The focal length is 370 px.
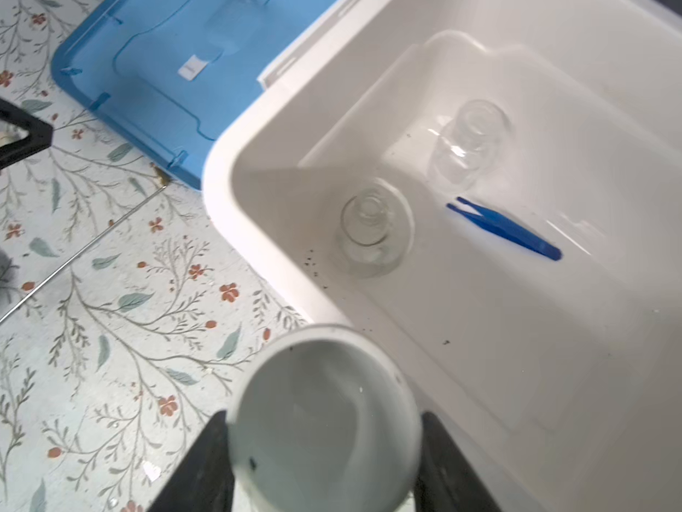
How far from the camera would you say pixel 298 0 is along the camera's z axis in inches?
15.12

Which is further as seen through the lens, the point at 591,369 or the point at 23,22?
the point at 23,22

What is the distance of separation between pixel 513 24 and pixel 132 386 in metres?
0.382

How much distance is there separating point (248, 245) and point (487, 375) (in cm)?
24.5

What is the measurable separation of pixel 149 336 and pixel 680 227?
41.0 cm

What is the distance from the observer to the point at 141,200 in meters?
0.339

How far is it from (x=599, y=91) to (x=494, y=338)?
18.9 cm

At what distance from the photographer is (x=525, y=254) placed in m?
0.337

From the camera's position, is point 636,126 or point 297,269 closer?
point 297,269

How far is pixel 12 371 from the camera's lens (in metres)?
0.305

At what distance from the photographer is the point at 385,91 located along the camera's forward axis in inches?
9.87

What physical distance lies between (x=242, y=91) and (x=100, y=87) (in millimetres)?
147

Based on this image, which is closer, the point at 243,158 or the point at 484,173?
the point at 243,158

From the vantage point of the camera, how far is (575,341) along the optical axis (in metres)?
0.324

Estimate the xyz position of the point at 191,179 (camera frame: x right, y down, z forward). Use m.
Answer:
(-0.141, -0.068, 0.335)

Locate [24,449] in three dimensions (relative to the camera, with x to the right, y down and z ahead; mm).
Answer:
(-251, 142, 295)

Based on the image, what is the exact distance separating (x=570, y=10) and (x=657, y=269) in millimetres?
206

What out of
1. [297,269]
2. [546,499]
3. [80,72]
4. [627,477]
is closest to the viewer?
[297,269]

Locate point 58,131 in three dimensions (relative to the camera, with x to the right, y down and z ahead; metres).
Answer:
(-0.284, -0.118, 0.350)

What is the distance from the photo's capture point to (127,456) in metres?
0.296

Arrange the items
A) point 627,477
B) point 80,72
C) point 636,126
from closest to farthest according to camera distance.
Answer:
point 636,126 < point 627,477 < point 80,72

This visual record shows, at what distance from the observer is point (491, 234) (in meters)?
0.341

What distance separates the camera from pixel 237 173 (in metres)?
0.169
